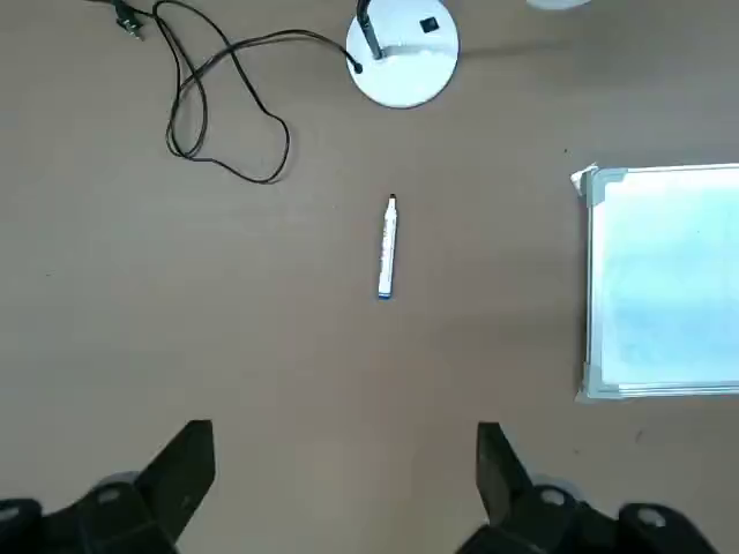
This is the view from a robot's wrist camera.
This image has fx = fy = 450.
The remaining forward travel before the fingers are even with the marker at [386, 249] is 43.4cm.
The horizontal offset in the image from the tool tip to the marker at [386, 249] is 2.0cm to the right.
